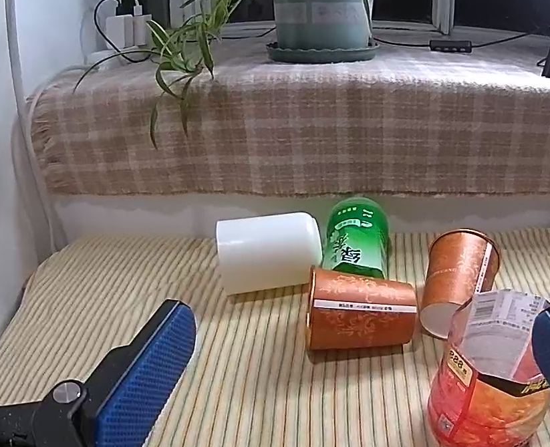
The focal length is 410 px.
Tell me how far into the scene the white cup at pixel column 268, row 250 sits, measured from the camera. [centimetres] 38.4cm.
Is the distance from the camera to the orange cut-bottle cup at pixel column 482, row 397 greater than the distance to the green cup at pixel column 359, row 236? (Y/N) N
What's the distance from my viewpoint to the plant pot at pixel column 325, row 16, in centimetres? Roughly 45.4cm from the viewpoint.
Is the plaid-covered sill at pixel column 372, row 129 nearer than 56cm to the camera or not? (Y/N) Y
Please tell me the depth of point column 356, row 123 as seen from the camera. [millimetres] It's roughly 417mm from the lens.
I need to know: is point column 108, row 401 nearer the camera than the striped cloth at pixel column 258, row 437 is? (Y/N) Y
